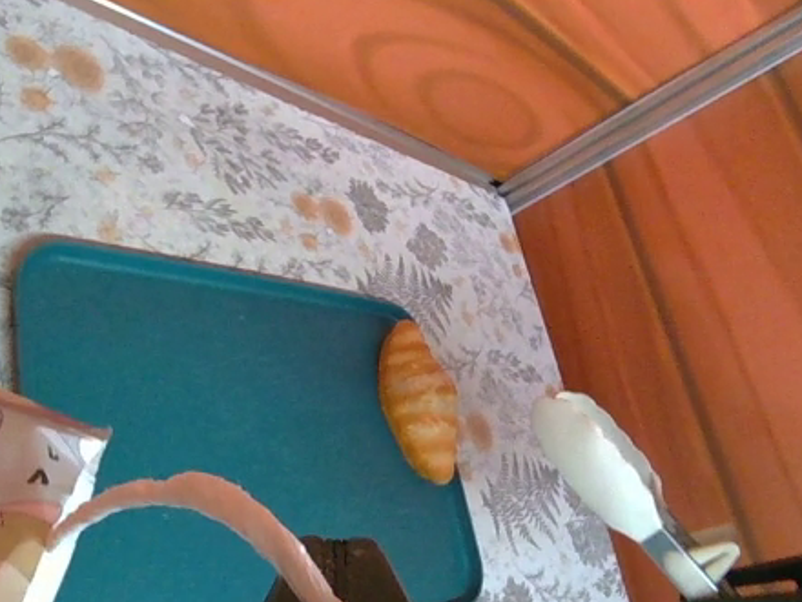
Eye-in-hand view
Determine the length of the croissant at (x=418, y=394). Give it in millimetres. ~127 mm
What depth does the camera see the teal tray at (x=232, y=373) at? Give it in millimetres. ~509 mm
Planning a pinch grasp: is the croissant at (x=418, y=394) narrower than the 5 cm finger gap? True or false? False
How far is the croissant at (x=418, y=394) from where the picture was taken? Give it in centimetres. ~58.3 cm
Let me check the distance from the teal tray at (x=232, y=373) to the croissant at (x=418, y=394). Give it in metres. ~0.162 m
